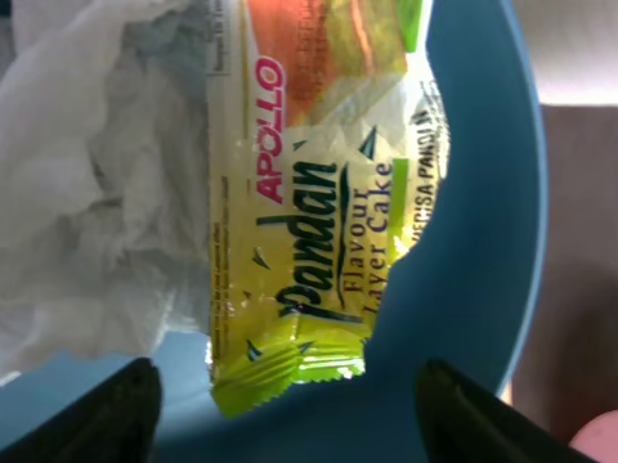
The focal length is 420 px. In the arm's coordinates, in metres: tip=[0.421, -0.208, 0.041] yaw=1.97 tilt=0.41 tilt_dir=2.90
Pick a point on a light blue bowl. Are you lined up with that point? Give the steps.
Light blue bowl: at (460, 297)
Where the gripper would land: (249, 319)
Offset right in the image ≈ 0.052 m
Offset up in the image ≈ 0.014 m
Image right, in the arm's axes = (cos(yaw), sin(yaw)) = (cos(1.97), sin(1.97)) = (-0.389, 0.921)
Image up, in the arm's axes = (-sin(yaw), cos(yaw)) = (-0.921, -0.389)
Move = offset right * image right + offset up * image up = 0.052 * (-0.389, 0.921) + 0.014 * (-0.921, -0.389) = (-0.033, 0.042) m
Goal = tip + move = (0.421, -0.208) + (-0.033, 0.042) = (0.388, -0.166) m
Distance to move = sqrt((-0.033)^2 + 0.042^2) = 0.053 m
Lined up (within 0.02 m)? 0.053 >= 0.02, so no
